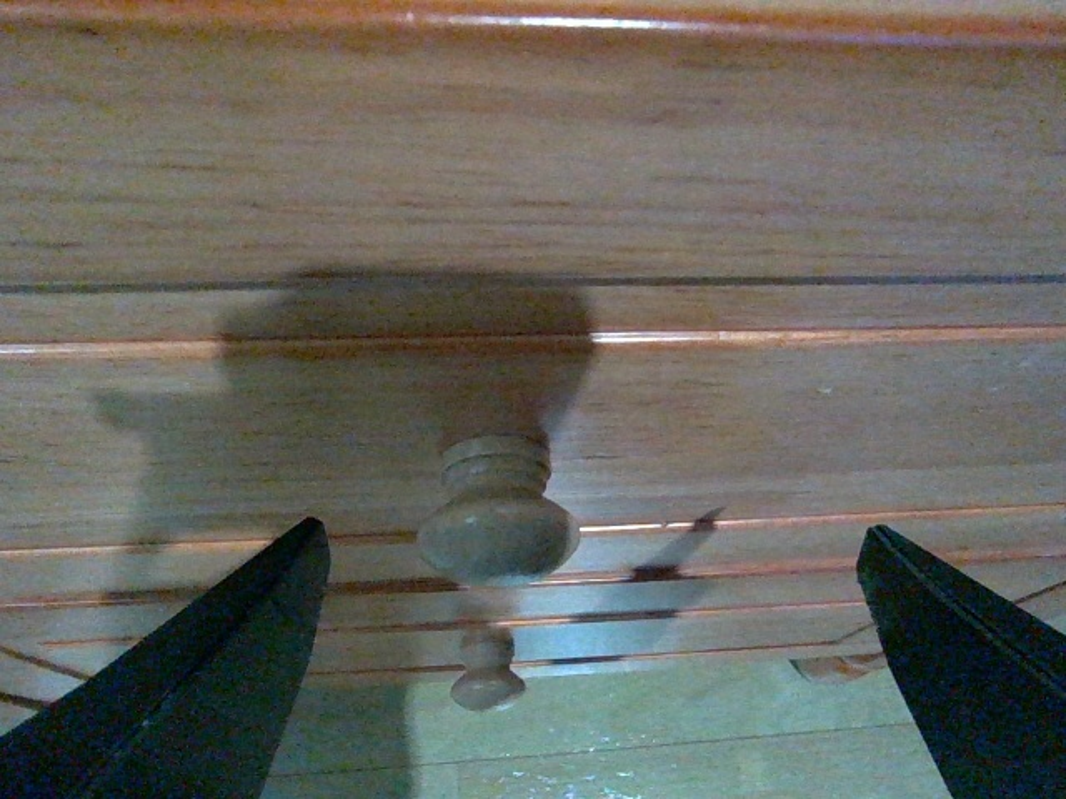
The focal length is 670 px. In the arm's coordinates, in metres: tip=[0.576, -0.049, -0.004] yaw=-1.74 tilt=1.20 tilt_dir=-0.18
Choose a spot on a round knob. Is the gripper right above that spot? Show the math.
Round knob: at (497, 530)
Where the gripper would land: (590, 548)
Offset right in the image ≈ -0.014 m
Offset up in the image ≈ -0.004 m
Image right, in the arm's axes = (cos(yaw), sin(yaw)) = (cos(-1.74), sin(-1.74)) = (-0.168, -0.986)
Image up, in the arm's axes = (-sin(yaw), cos(yaw)) = (0.986, -0.168)
Move = offset right * image right + offset up * image up = -0.014 * (-0.168, -0.986) + (-0.004) * (0.986, -0.168) = (-0.002, 0.014) m
New position = tip + move = (0.576, -0.049) + (-0.002, 0.014) = (0.574, -0.035) m
Length of the move = sqrt((-0.002)^2 + 0.014^2) = 0.014 m
Lined up (within 0.02 m)? 0.014 < 0.02, so yes
